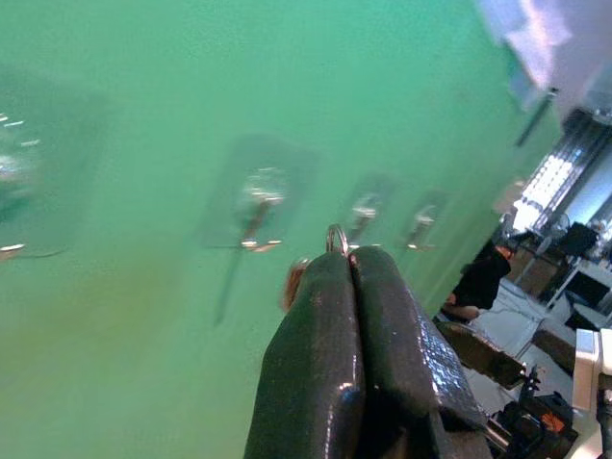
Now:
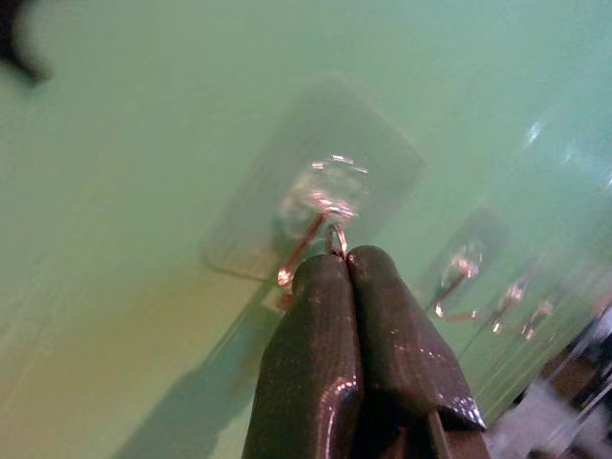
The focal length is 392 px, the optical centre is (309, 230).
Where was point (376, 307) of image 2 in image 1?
on the gripper
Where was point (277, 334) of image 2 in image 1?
on the gripper
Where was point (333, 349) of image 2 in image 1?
on the gripper
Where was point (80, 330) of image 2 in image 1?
out of view
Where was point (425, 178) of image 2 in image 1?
[124, 118]
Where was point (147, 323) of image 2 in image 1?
out of view
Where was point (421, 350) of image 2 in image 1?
on the gripper
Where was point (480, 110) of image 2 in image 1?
[163, 32]
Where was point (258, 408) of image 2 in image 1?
on the gripper
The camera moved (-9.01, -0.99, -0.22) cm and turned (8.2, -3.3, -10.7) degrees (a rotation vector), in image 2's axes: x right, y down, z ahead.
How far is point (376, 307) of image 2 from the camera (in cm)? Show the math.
Same point in image 1: it moves with the camera, so can't triangulate
Estimated depth ~ 7.2 cm
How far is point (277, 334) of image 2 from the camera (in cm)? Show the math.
Same point in image 1: it moves with the camera, so can't triangulate
Estimated depth ~ 7.1 cm
